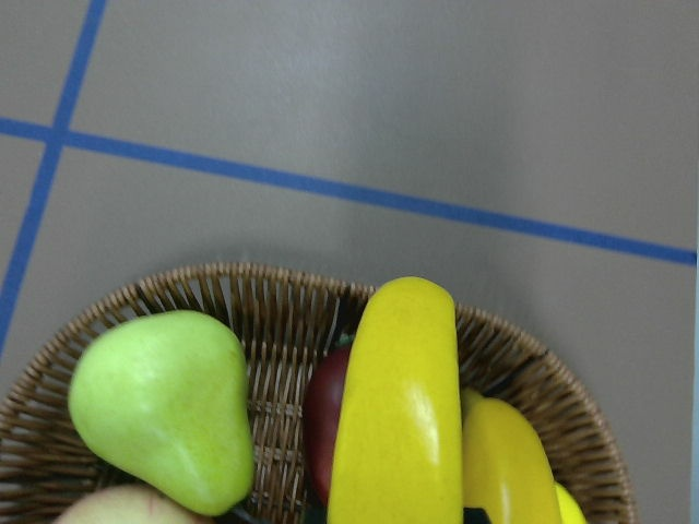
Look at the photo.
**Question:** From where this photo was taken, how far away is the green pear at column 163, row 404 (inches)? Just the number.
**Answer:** 8.1

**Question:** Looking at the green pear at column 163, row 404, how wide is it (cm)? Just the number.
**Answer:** 7.3

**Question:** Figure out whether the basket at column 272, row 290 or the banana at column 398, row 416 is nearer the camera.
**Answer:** banana

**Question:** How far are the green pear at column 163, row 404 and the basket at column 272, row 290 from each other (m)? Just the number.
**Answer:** 0.075

